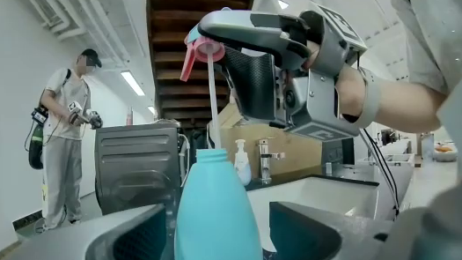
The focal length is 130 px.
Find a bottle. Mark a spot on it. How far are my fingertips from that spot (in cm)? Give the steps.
Where the fingertips would meet: at (226, 202), depth ≈ 11.0 cm
Bottle: at (242, 165), depth ≈ 47.6 cm
Ahead = object depth − fingertip depth = 47.6 − 11.0 = 36.6 cm
Right of the fingertips ≈ 8.3 cm
Down from the fingertips ≈ 3.4 cm
Total distance = √(ahead² + right² + down²) = √(36.6² + 8.3² + 3.4²) = 37.7 cm
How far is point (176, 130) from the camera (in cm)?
72.0
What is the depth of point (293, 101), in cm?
11.0
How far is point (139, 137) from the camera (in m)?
0.673
